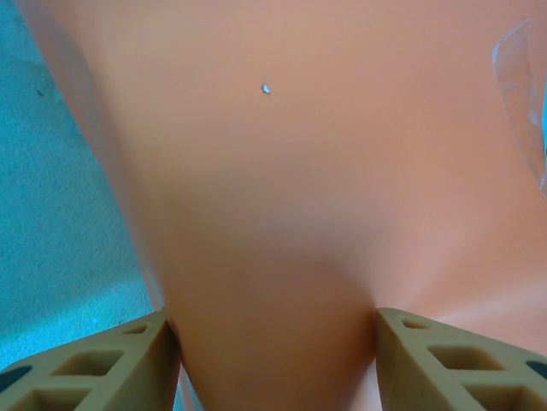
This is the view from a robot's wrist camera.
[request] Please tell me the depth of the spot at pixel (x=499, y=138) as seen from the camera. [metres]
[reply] Approx. 0.115 m
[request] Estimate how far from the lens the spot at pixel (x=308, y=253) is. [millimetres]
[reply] Approx. 88 mm
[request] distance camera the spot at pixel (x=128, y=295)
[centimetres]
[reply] Approx. 12.1 cm
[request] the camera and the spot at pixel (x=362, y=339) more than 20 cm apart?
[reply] No
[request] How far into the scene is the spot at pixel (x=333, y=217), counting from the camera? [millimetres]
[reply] Approx. 93 mm
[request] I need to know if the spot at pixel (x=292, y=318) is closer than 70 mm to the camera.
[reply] No
